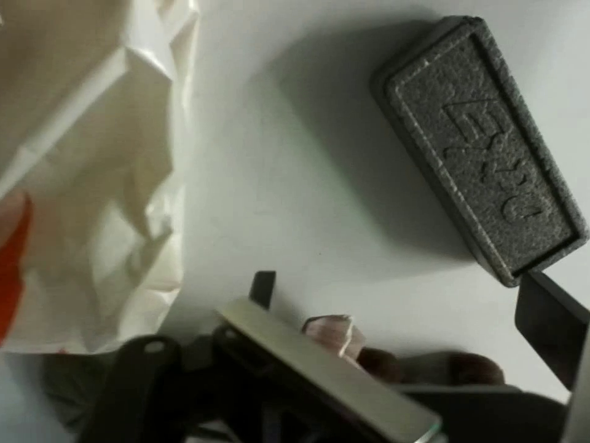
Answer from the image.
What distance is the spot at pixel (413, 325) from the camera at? 26.5 centimetres
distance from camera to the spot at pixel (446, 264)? 25.0 centimetres
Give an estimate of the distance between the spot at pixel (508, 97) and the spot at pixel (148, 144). 14.8 centimetres
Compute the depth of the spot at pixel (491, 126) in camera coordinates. 18.6 centimetres
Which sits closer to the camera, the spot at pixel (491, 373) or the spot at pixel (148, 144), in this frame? The spot at pixel (148, 144)
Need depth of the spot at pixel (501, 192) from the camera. 19.7 centimetres
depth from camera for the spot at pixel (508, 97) 18.2 centimetres
